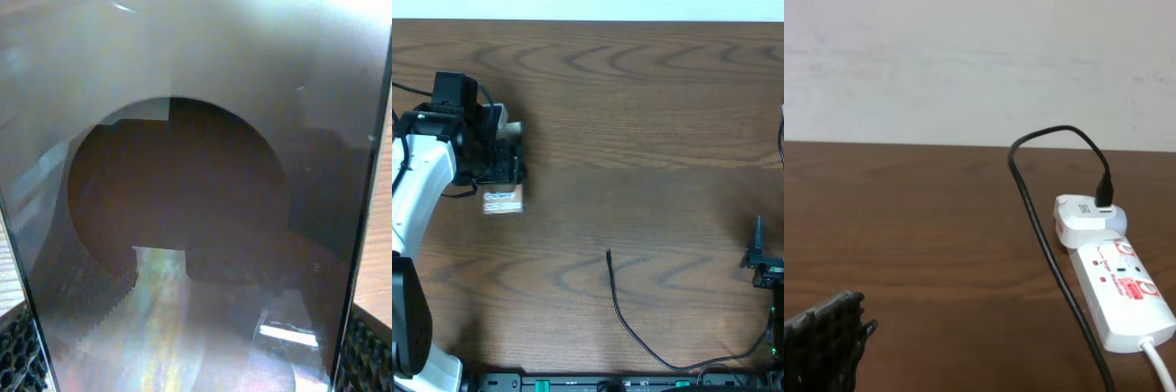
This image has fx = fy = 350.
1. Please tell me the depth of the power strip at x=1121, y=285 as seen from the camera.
31.2 cm.
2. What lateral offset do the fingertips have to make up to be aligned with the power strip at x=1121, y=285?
8.0 cm right.
